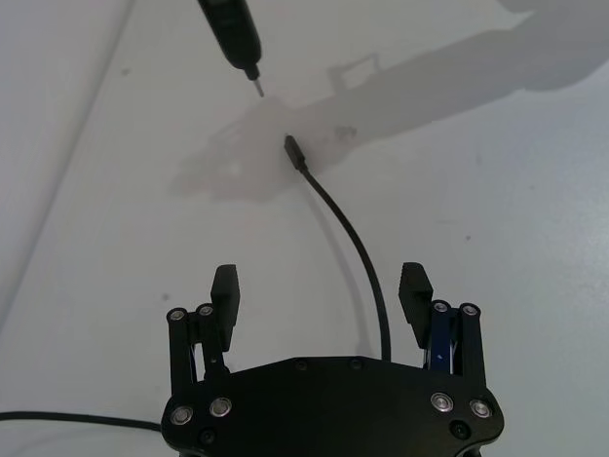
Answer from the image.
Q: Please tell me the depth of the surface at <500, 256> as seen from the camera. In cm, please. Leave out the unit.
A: 22.3
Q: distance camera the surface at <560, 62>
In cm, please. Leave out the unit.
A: 27.8
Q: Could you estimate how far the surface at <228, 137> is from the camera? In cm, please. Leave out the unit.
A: 33.2
